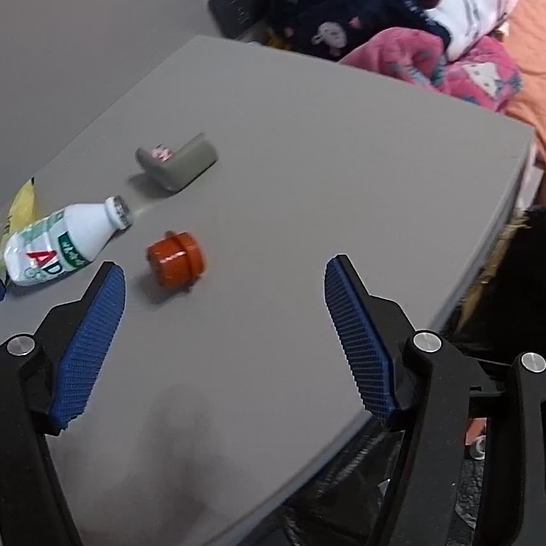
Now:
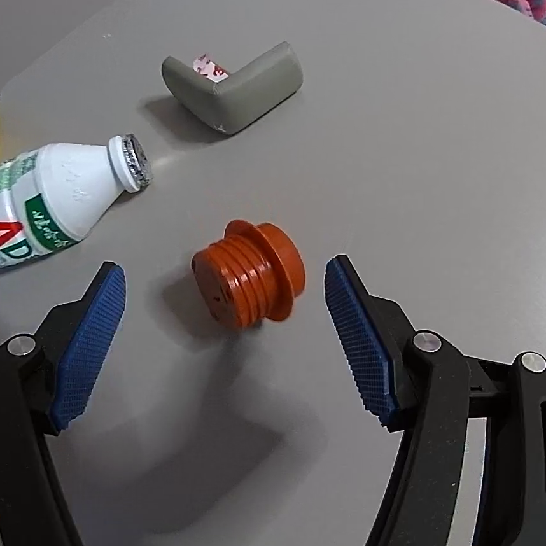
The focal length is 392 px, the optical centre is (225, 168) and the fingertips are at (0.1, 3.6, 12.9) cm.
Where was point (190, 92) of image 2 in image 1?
[151, 168]
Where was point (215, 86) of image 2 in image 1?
[162, 163]
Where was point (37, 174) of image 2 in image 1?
[65, 221]
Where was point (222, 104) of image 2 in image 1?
[167, 173]
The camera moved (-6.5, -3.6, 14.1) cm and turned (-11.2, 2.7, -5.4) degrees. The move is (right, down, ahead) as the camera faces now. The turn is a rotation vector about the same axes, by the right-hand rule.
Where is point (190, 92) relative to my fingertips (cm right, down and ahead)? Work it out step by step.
Same point in image 1: (151, 168)
Lens distortion: small
With the camera's turn undone = (151, 168) rotated by (11.2, -2.7, 5.4) degrees = (134, 82)
Shift in x = 134 − 190 = -56 px
Pixels from centre = 134 − 225 = -91 px
Depth = (focal length × move right − pixels from centre × move ahead) ÷ shift = (392 × (-6.5) − (-91) × 14.1) ÷ (-56) = (-2548 − (-1283.1)) ÷ (-56) = -1264.9 ÷ (-56) = 22.6 cm
Right of the camera = (x − centre x) × depth ÷ focal length = (190 − 225) × 22.6 ÷ 392 = -2.0 cm
Down from the camera = (y − centre y) × depth ÷ focal length = (92 − 168) × 22.6 ÷ 392 = -4.4 cm
From the fingertips = (right, down, depth) − fingertips = (-2.0, -4.4, 22.6) − (0.1, 3.6, 12.9) = (-2.1, -8.0, 9.7) cm
Between the fingers? no
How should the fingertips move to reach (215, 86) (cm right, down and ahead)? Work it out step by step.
Same point in image 1: (162, 163)
Lens distortion: small
With the camera's turn undone = (162, 163) rotated by (11.2, -2.7, 5.4) degrees = (146, 78)
Shift in x = 146 − 215 = -69 px
Pixels from centre = 146 − 225 = -79 px
Depth = (focal length × move right − pixels from centre × move ahead) ÷ shift = (392 × (-6.5) − (-79) × 14.1) ÷ (-69) = (-2548 − (-1113.9)) ÷ (-69) = -1434.1 ÷ (-69) = 20.8 cm
Right of the camera = (x − centre x) × depth ÷ focal length = (215 − 225) × 20.8 ÷ 392 = -0.5 cm
Down from the camera = (y − centre y) × depth ÷ focal length = (86 − 168) × 20.8 ÷ 392 = -4.4 cm
From the fingertips = (right, down, depth) − fingertips = (-0.5, -4.4, 20.8) − (0.1, 3.6, 12.9) = (-0.6, -8.0, 7.9) cm
Between the fingers? no
